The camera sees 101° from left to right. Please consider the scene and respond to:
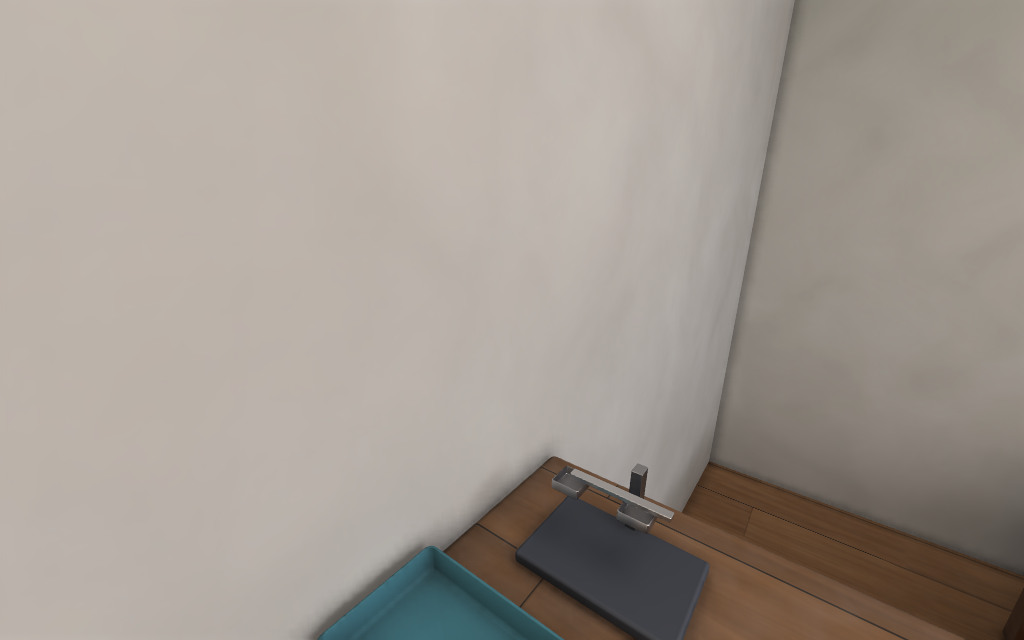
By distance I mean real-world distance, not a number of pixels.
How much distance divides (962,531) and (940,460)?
251 mm

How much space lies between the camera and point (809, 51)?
4.531ft

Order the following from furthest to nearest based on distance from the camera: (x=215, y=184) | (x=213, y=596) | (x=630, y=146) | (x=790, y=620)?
1. (x=630, y=146)
2. (x=790, y=620)
3. (x=213, y=596)
4. (x=215, y=184)

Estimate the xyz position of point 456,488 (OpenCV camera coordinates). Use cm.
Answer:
(-5.8, 17.7, 44.8)

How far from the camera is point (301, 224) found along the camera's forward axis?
266mm

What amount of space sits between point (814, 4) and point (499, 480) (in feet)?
5.724

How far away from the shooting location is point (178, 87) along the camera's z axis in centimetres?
20.6

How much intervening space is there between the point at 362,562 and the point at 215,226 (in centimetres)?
29.0

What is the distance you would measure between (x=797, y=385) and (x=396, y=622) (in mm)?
1717

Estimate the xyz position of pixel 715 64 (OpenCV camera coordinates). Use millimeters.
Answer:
(408, -512, 857)

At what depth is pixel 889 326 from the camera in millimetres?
1415

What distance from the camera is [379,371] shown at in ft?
1.106

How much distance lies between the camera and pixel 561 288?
0.541 meters

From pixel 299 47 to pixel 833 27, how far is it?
1.738 meters

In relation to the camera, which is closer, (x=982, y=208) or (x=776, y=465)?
(x=982, y=208)

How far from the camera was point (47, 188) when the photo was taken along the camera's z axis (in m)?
0.179

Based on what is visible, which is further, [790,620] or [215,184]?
[790,620]

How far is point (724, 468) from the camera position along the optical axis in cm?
184.4

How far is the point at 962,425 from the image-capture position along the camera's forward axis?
136.1cm

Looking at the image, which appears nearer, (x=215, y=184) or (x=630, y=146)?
(x=215, y=184)

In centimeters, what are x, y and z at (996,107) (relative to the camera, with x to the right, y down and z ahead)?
(132.8, -58.2, 117.3)

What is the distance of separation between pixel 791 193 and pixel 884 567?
1261mm

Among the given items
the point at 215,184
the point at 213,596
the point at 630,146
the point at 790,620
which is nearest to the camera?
the point at 215,184
